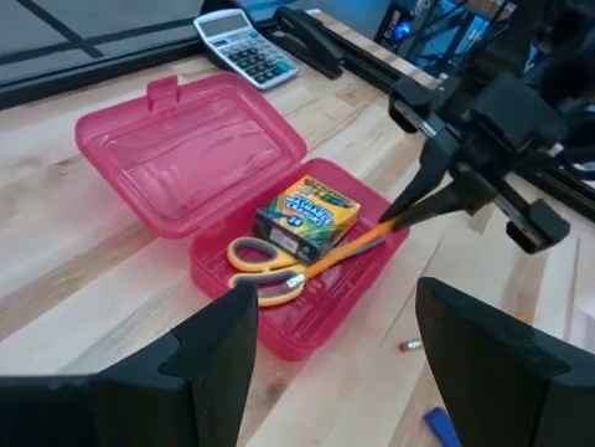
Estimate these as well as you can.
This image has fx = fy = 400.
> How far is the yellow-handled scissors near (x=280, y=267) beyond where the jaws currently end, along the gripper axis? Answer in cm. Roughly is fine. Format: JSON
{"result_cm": 25}
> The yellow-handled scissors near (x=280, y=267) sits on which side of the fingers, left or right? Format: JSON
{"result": "left"}
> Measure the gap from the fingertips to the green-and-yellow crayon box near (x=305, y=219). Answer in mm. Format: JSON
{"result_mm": 281}
